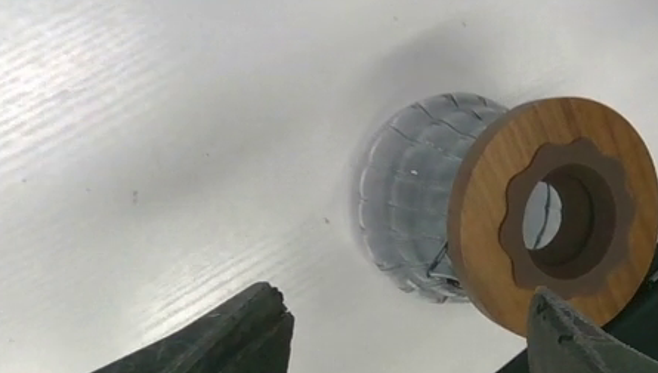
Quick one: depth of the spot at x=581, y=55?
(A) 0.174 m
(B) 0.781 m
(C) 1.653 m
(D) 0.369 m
(D) 0.369 m
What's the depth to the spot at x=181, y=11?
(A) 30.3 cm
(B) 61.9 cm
(A) 30.3 cm
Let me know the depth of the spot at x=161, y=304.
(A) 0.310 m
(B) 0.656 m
(A) 0.310 m
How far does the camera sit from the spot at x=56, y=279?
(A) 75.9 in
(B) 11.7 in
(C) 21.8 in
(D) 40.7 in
(B) 11.7 in
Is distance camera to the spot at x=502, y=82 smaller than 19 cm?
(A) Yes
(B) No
(B) No
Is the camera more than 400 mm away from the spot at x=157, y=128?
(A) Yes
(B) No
(B) No
